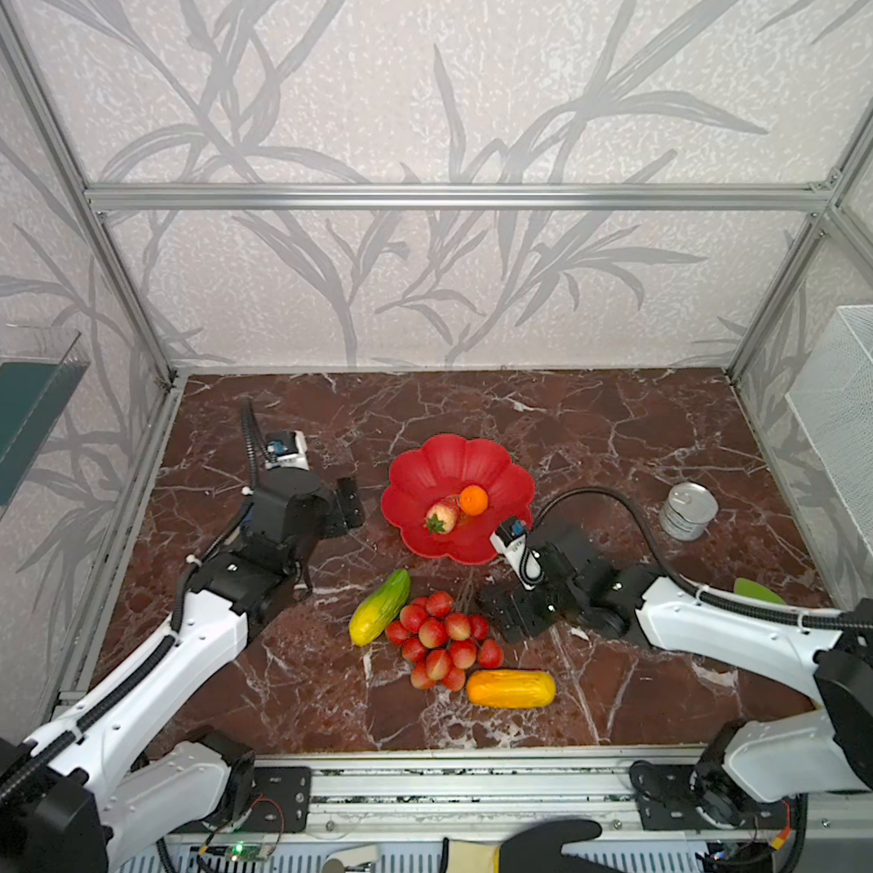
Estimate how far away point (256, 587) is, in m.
0.58
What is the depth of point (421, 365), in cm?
127.8
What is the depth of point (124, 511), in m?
1.08
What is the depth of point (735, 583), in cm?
94.7
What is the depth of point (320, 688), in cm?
84.4
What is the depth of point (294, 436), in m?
0.74
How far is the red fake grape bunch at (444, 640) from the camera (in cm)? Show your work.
Real span ~ 12.9 cm
Endpoints: (423, 596), (466, 683)
Span in pixels = sqrt((466 - 423)**2 + (683 - 596)**2) = 97 px
Focal length ~ 600 px
Depth = focal length * real span / span in pixels = 600 * 12.9 / 97 = 79.8 cm
